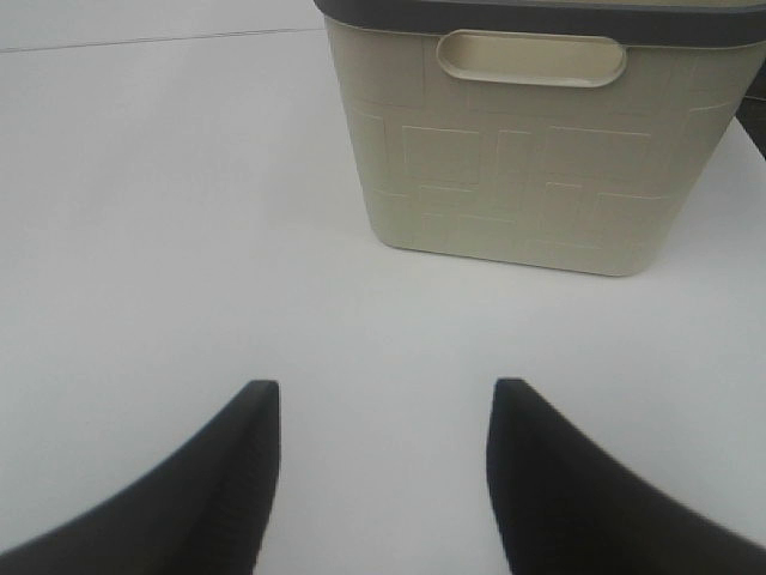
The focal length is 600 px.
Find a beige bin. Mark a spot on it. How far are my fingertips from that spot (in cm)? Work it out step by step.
Where the fingertips would meet: pixel (384, 422), depth ≈ 12.0 cm
Beige bin: pixel (515, 180), depth ≈ 38.2 cm
Forward = object depth - fingertip depth = 38.2 - 12.0 = 26.2 cm
Right of the fingertips ≈ 8.4 cm
Down from the fingertips ≈ -8.6 cm
Total distance = √(forward² + right² + down²) = √(26.2² + 8.4² + (-8.6)²) = 28.8 cm
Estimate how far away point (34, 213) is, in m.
0.535
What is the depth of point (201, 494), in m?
0.077
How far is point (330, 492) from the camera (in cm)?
35.4
